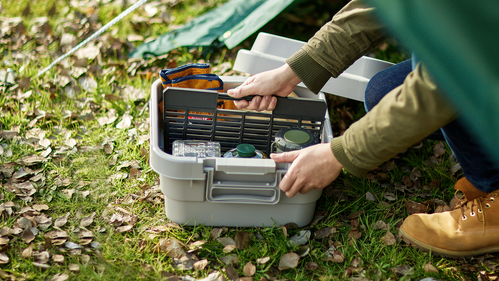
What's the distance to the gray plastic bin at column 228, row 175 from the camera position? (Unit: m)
About 1.082 m.

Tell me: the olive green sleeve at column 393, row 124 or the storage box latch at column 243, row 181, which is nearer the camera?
The olive green sleeve.

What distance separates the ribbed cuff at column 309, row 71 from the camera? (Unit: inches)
About 47.1 in.

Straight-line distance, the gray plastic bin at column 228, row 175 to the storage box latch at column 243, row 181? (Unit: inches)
About 1.5 in.

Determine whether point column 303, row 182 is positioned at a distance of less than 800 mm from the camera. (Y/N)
N.

